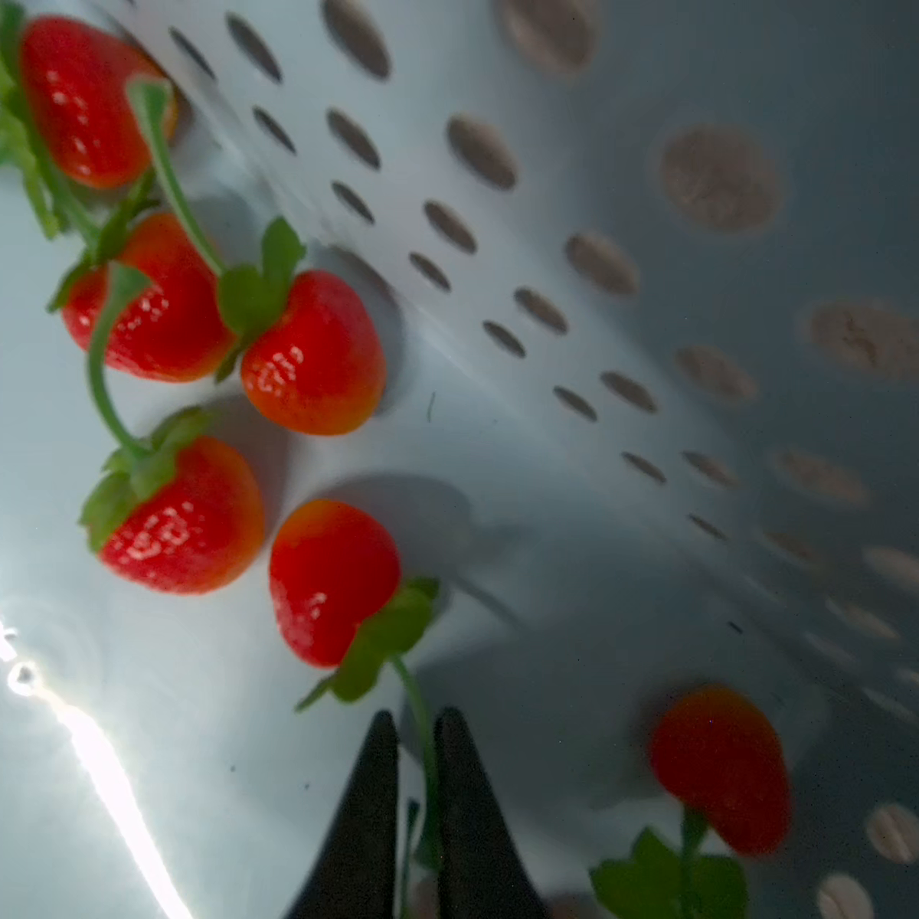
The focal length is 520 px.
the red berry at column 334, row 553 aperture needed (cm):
2.1
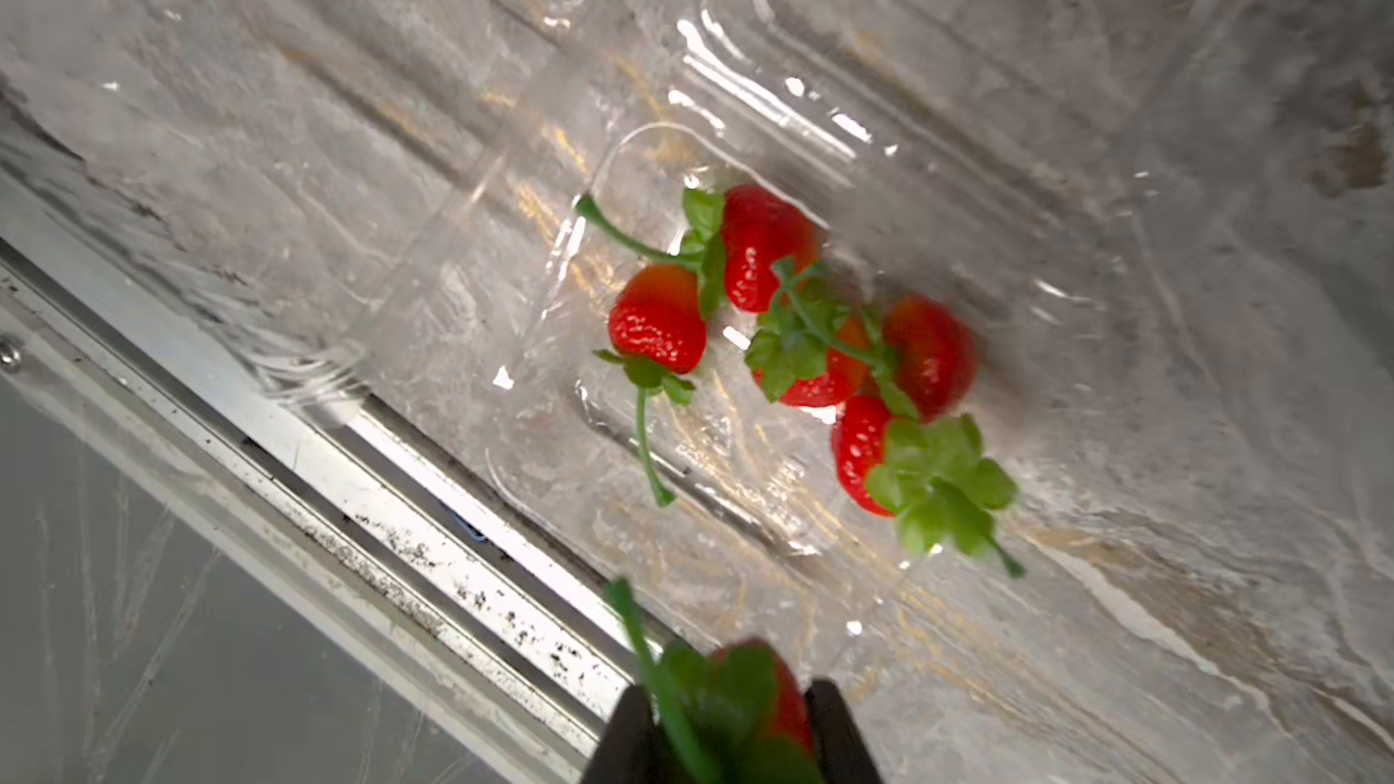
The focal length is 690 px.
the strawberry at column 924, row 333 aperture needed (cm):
2.0
